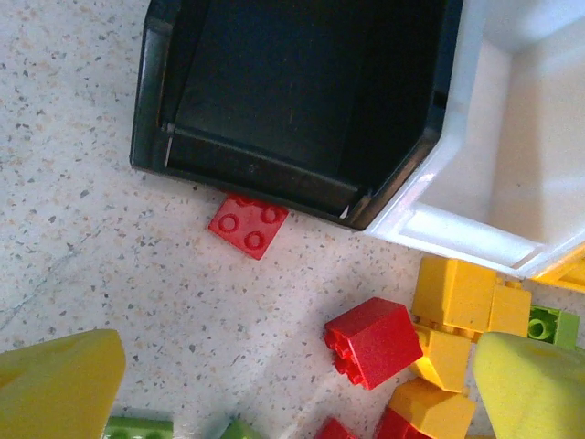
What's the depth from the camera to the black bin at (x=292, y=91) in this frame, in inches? 8.3 inches
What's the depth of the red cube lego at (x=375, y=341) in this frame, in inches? 7.4 inches
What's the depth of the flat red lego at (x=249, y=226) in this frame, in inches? 7.2 inches
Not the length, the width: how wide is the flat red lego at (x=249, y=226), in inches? 1.2 inches
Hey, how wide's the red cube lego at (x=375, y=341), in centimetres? 5.1 centimetres
